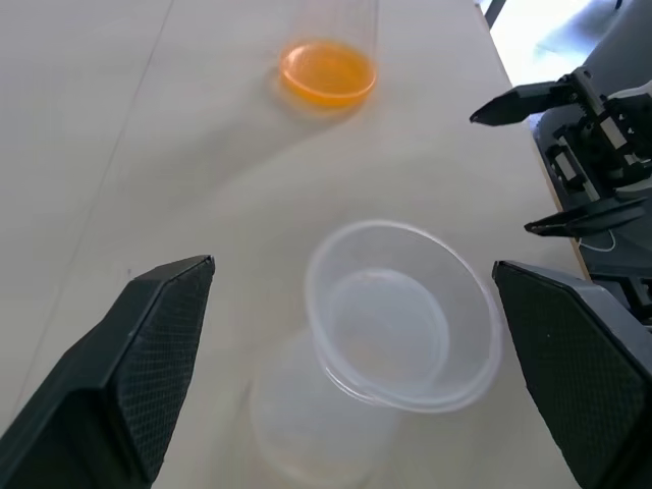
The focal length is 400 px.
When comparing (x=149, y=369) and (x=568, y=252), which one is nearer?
(x=149, y=369)

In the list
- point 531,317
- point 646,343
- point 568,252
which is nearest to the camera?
point 646,343

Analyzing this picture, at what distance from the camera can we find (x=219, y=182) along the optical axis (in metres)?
0.315

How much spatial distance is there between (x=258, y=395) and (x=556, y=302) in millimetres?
187

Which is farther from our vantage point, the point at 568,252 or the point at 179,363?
the point at 568,252

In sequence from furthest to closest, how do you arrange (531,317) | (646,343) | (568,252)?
(568,252) > (531,317) > (646,343)

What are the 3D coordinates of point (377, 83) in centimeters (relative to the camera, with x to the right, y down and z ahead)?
(5.2, -16.6, 40.6)

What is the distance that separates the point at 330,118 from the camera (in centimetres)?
37.1

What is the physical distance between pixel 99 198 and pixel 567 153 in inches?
13.03

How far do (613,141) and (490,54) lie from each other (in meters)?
0.292

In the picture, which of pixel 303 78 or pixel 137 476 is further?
pixel 303 78

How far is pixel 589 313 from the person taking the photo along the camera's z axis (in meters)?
0.067

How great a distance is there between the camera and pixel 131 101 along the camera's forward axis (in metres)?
0.349

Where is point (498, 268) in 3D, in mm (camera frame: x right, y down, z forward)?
(45, 6, 104)

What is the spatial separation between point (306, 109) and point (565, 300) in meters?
0.337

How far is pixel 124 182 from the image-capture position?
300mm

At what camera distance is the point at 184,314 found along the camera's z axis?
0.259 ft

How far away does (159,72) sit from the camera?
374 mm

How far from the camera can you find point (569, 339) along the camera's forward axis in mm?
71

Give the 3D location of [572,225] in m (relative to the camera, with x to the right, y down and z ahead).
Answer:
(0.155, -0.013, 0.251)

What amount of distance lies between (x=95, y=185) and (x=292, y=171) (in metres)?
0.150

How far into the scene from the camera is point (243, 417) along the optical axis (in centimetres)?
22.3
